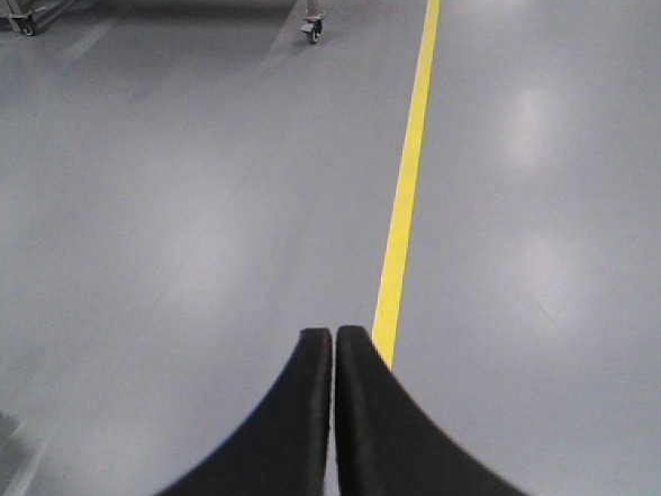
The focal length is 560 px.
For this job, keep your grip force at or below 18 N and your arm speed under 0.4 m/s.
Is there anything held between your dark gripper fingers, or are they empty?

Empty

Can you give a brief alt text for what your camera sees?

Dark gripper over a shiny grey floor with a yellow line

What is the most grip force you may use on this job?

18 N

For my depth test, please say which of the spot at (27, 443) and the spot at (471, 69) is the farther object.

The spot at (471, 69)

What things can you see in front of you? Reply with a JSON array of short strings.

["grey floor", "yellow line", "caster wheels", "dark gripper fingers"]

